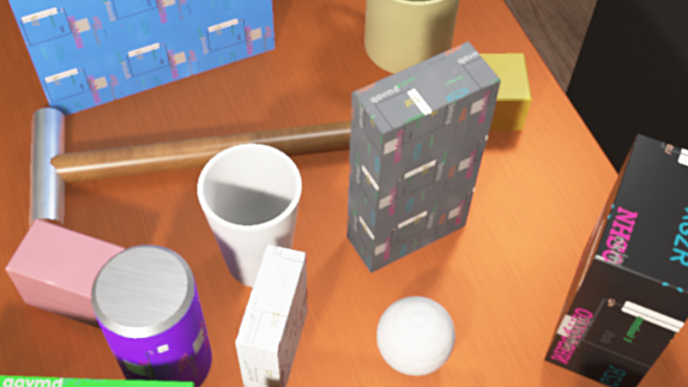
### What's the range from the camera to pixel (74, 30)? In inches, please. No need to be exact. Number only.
30

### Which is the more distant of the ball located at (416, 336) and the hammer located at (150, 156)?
hammer

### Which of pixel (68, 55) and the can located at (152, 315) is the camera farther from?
pixel (68, 55)

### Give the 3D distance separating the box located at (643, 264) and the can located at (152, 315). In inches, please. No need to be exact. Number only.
12

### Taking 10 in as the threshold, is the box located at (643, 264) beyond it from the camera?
yes

